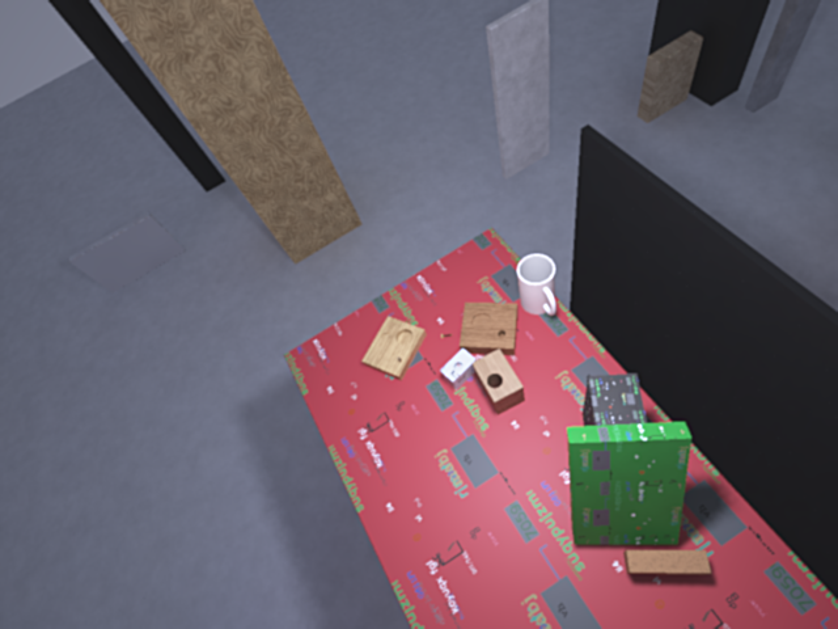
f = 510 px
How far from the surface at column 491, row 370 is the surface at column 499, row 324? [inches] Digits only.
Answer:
5
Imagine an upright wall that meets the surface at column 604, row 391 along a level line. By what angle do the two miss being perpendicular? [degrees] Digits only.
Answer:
0
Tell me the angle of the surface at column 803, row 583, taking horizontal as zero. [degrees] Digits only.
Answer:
0
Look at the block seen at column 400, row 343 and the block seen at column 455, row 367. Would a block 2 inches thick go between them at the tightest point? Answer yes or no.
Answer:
yes
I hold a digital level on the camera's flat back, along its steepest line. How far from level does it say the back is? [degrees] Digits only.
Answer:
32
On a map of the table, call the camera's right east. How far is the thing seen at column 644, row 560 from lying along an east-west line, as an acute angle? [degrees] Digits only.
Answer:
1
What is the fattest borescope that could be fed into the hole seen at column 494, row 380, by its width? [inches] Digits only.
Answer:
1
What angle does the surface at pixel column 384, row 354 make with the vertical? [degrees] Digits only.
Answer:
90
